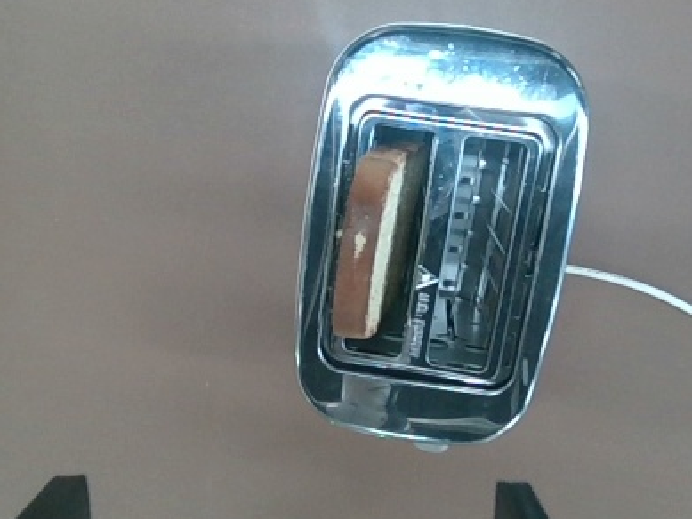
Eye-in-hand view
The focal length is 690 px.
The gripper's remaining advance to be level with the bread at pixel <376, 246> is 19.5 centimeters.
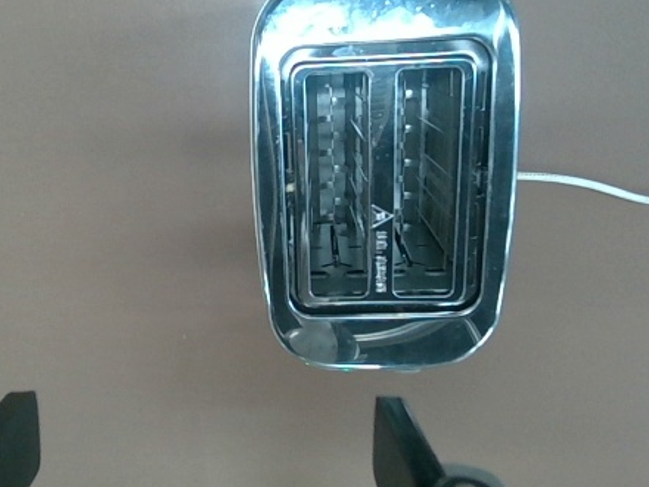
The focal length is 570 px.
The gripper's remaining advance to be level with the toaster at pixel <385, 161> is 18.3 centimeters.
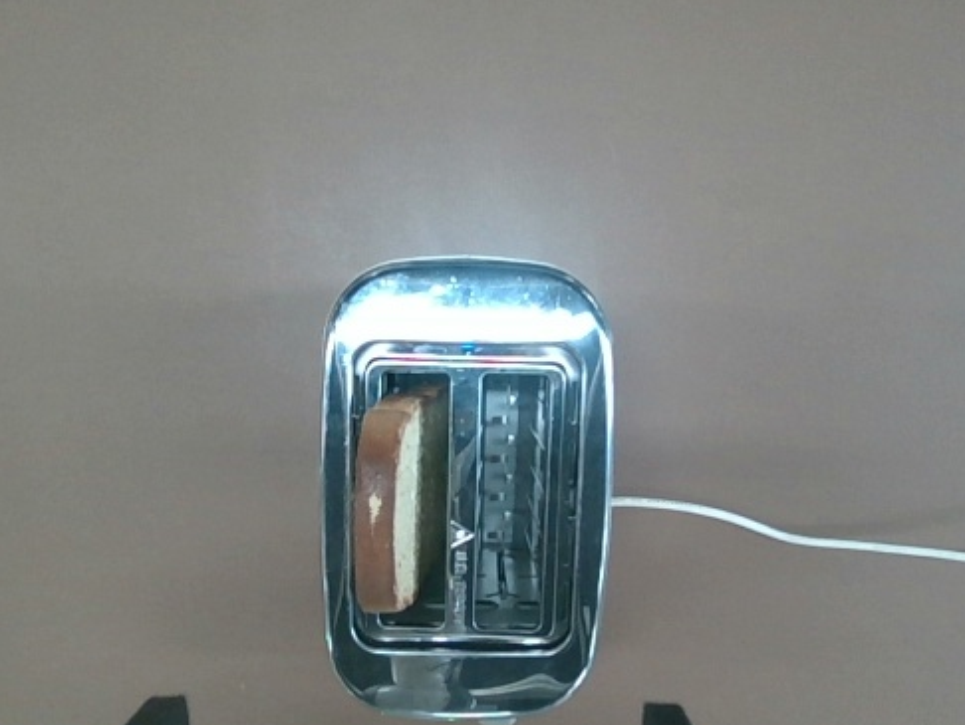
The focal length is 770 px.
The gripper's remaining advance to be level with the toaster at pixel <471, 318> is 24.1 centimeters.
